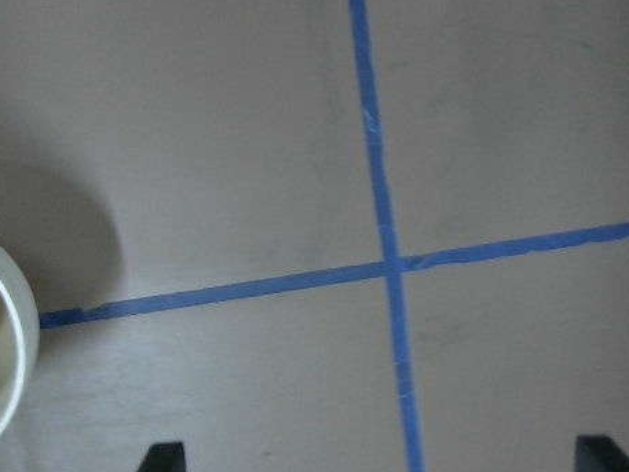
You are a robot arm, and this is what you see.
[request] Depth of point (x=203, y=226) from the viewer? Report lengths in m. A rough figure will do.
[reply] 0.39 metres.
[request] For this image, determine the depth of point (x=409, y=311). Report lengths in m. A rough figure will do.
[reply] 0.40 metres.
[request] what is distance between point (x=203, y=226) and point (x=6, y=152)
Report lengths in m. A rough figure will do.
[reply] 0.12 metres.
